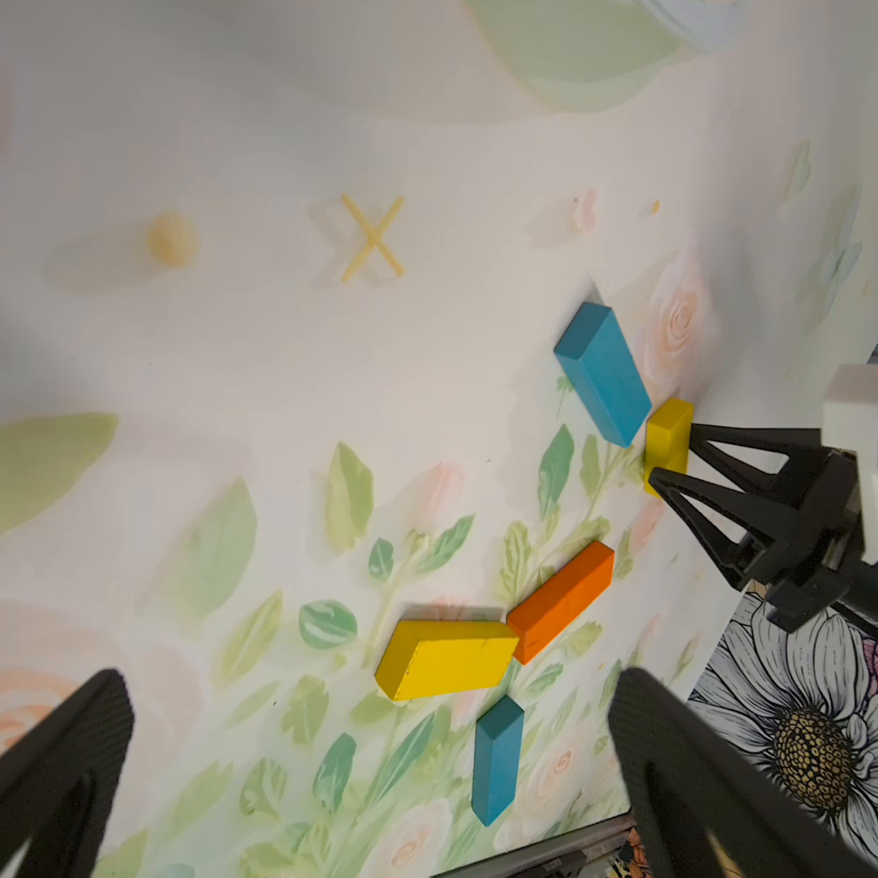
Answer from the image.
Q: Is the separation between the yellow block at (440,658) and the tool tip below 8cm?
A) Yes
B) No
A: B
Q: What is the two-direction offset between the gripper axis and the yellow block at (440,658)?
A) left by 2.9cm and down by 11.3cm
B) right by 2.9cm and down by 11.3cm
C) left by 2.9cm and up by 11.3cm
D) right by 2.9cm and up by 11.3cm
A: B
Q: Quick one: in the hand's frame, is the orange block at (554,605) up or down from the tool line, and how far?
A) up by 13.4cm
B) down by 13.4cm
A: B
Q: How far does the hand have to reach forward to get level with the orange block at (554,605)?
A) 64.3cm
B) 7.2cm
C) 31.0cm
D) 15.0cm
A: D
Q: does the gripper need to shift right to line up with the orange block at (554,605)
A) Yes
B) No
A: A
